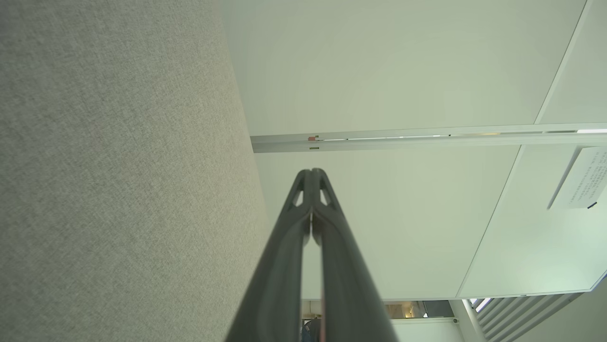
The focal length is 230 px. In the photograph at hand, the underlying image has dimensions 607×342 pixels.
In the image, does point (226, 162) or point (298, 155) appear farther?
point (298, 155)

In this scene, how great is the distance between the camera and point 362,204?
36.98 inches

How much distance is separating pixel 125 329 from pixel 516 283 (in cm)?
157.4

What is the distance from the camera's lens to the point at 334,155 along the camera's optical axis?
0.83 m

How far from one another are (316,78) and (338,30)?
13.8cm

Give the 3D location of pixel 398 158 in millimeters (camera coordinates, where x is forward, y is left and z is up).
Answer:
(813, -337, 19)

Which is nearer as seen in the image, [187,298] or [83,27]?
[83,27]

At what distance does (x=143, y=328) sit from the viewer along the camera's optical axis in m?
0.19

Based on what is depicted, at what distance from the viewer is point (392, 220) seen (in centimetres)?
96.5

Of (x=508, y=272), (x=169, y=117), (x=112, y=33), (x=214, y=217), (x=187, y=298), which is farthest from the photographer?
(x=508, y=272)

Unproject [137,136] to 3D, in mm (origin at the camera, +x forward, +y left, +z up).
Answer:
(182, 133, 22)

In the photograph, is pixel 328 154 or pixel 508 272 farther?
pixel 508 272

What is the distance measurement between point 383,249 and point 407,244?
107mm

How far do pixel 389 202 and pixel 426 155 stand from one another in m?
0.24

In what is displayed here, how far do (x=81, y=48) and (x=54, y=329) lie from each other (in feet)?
0.57

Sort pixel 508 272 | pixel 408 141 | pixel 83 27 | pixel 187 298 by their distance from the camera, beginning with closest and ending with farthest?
pixel 83 27 → pixel 187 298 → pixel 408 141 → pixel 508 272

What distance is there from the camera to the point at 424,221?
3.113ft

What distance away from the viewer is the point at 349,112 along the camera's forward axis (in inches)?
29.38

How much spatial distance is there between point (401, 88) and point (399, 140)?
0.567 feet

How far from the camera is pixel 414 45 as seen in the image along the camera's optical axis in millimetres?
627

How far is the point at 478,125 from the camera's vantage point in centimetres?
72.6

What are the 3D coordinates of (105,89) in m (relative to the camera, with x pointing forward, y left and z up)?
(0.156, 0.137, 0.052)

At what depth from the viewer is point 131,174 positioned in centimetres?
17.7
